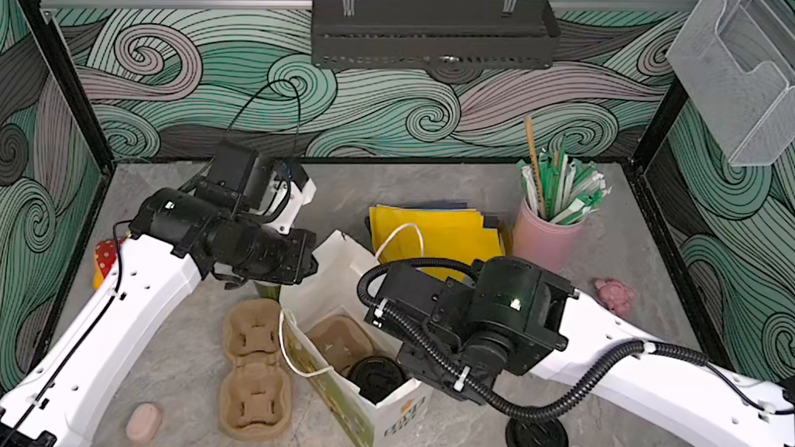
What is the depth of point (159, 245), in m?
0.496
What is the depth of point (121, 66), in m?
1.105
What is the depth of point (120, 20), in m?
1.023
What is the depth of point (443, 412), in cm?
88.7
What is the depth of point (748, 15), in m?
0.903
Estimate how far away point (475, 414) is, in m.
0.883
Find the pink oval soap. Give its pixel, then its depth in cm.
(143, 421), 84.8 cm
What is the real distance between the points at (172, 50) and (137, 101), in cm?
15.5
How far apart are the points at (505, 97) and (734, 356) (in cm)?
62.4
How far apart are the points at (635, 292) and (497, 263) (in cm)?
68.1
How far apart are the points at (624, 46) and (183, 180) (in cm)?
92.0
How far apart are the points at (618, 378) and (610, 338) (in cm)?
2.8
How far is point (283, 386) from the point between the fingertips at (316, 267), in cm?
22.0
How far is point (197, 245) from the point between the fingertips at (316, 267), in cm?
27.2
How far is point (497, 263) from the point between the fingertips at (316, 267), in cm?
34.1
